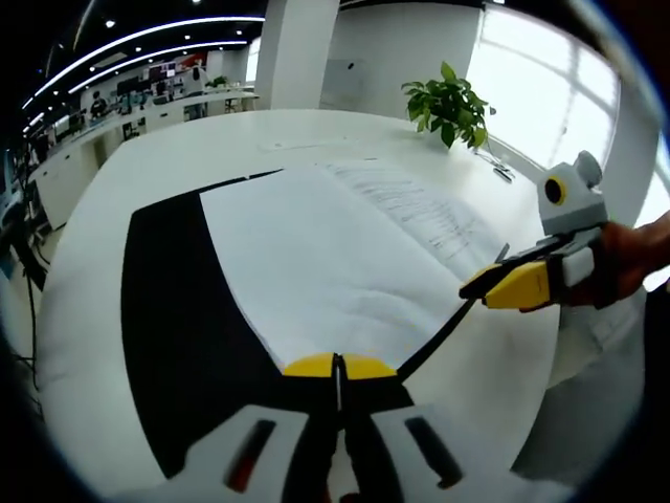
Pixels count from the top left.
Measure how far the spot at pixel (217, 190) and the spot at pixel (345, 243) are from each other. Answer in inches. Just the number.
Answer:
7.7
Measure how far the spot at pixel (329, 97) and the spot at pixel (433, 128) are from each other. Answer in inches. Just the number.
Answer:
120.6
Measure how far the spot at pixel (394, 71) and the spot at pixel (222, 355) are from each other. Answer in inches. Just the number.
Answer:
124.4
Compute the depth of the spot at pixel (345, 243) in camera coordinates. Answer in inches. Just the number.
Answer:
8.5
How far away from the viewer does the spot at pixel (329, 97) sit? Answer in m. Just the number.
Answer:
2.951
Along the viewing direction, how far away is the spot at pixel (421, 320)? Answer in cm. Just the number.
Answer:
16.3
